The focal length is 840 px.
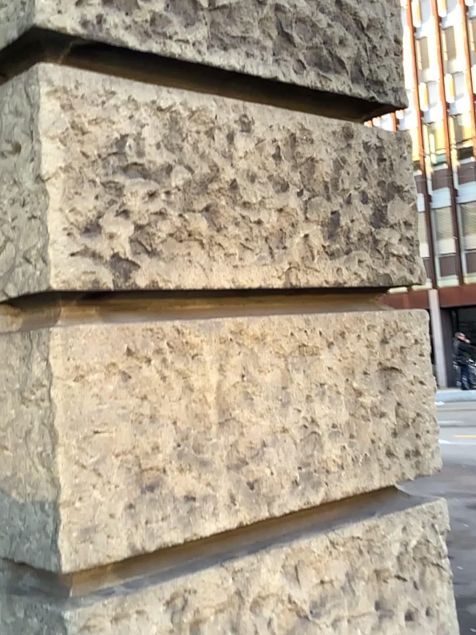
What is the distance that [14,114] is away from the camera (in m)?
1.66

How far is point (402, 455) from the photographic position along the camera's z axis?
225 centimetres

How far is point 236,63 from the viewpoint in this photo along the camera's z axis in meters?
1.91

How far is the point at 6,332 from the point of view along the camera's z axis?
66.7 inches

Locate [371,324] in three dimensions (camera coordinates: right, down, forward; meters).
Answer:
(0.34, 0.02, 2.15)

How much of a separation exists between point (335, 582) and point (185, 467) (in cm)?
52

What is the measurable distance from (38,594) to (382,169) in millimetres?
1338

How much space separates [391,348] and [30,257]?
1011 mm

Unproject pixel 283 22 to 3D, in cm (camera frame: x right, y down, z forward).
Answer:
(11, -73, 203)

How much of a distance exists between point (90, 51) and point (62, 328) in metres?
0.59

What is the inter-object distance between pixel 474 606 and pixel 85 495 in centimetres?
411

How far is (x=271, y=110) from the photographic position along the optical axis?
6.53 ft

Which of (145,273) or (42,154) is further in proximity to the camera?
(145,273)

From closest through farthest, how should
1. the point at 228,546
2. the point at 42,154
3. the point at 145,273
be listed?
the point at 42,154
the point at 145,273
the point at 228,546

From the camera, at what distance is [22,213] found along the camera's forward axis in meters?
1.63

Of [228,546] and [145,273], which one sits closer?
[145,273]

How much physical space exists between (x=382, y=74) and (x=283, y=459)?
1.08m

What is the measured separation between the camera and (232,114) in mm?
1899

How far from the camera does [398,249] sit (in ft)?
7.35

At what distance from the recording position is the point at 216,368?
5.97 ft

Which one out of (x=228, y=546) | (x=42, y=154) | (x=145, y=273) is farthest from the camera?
(x=228, y=546)

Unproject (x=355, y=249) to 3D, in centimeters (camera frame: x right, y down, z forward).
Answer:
(30, -17, 214)
